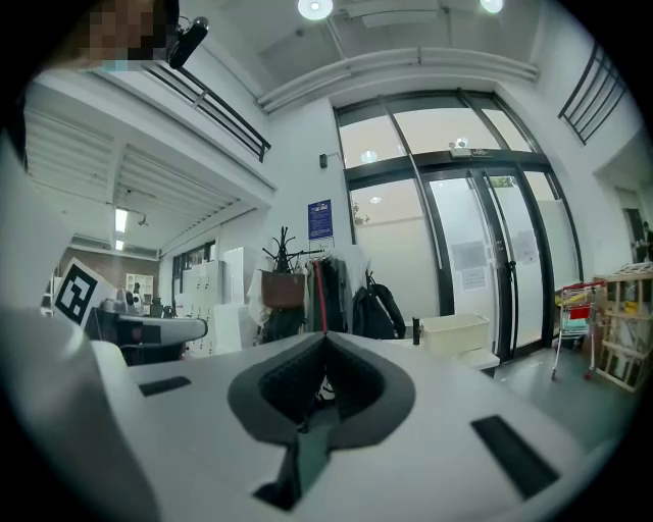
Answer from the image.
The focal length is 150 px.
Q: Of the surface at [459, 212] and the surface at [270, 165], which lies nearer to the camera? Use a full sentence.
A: When the surface at [459, 212] and the surface at [270, 165] are compared by distance to the camera, the closer is the surface at [459, 212].
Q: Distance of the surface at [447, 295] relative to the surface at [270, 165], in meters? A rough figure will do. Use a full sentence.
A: The surface at [270, 165] and the surface at [447, 295] are 3.0 meters apart.
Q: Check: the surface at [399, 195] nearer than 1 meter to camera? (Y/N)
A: N
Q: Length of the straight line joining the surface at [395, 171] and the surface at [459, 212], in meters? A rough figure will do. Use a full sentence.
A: The direct distance between the surface at [395, 171] and the surface at [459, 212] works out to 0.9 meters.
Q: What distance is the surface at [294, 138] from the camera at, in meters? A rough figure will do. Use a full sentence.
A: From the viewpoint of this photo, the surface at [294, 138] is 2.1 meters away.
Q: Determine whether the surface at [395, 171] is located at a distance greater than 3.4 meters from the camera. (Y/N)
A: N
